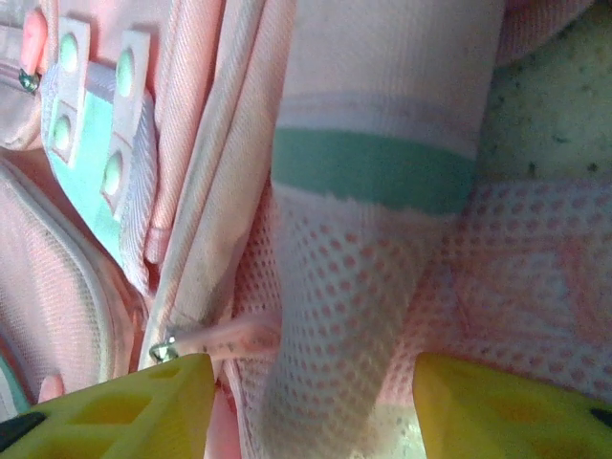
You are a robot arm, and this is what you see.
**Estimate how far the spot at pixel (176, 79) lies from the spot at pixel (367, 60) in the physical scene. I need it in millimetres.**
60 millimetres

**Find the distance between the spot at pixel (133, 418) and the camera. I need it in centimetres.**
7.3 centimetres

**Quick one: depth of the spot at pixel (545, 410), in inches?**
2.5 inches

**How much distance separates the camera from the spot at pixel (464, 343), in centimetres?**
7.8 centimetres

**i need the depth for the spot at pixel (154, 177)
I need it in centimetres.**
10.9 centimetres

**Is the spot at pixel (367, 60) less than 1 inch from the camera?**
No

